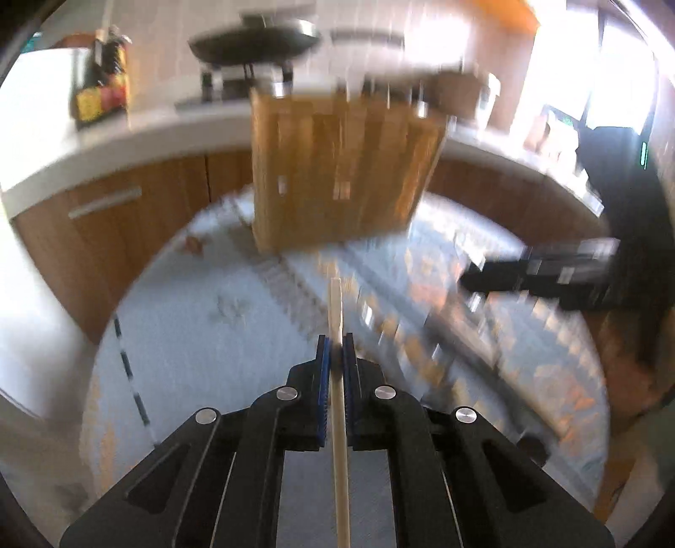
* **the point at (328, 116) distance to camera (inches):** 6.7
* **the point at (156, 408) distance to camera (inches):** 5.3
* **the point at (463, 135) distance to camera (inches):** 17.9
